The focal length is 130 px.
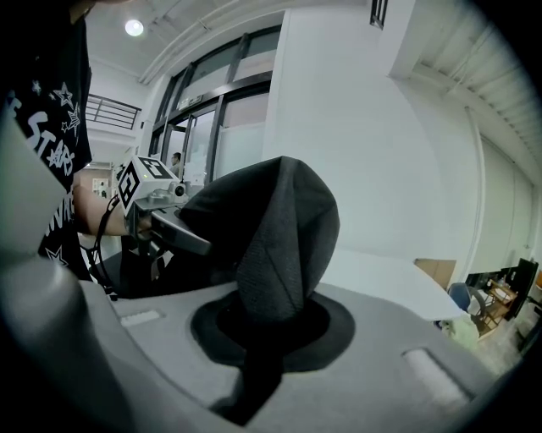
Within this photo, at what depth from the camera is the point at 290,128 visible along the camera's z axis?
3.221 ft

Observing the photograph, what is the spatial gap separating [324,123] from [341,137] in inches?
7.34

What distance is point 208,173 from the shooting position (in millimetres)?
1662

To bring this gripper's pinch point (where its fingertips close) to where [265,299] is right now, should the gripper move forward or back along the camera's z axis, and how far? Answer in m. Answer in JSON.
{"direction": "back", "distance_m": 0.033}

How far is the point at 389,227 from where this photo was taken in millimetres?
777

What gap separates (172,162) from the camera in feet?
6.71

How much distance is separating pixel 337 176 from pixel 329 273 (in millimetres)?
711

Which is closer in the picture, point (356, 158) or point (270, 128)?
point (356, 158)

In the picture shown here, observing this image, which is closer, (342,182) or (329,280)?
(329,280)

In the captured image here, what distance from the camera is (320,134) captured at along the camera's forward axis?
90.3 centimetres

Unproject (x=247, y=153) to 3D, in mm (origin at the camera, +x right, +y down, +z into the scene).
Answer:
(-307, -758, 1506)

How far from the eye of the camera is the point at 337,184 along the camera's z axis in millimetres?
905

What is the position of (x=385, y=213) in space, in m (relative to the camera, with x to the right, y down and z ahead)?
(0.861, -0.001, 0.784)

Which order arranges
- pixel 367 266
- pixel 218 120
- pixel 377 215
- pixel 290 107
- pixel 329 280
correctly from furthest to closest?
pixel 218 120
pixel 290 107
pixel 377 215
pixel 367 266
pixel 329 280

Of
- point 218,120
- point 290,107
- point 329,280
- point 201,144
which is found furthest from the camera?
point 201,144

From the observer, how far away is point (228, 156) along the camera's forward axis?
1.63m

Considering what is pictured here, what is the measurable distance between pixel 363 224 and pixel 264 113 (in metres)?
1.66

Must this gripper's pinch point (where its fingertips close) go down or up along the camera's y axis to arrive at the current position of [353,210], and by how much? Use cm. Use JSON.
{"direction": "up", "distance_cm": 8.0}

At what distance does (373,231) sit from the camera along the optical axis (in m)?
0.83

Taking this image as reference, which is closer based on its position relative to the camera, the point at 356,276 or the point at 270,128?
the point at 356,276

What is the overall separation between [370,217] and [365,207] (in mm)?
88

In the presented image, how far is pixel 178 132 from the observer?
200.6 centimetres

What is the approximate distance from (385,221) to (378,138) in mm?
653

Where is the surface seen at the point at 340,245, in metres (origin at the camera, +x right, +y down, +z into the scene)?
(0.544, 0.254, 0.927)

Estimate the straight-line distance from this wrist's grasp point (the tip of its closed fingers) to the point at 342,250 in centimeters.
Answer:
94.6

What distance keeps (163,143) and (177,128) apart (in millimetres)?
459

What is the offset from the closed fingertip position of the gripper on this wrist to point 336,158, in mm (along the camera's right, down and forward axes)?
(506, -480, 779)
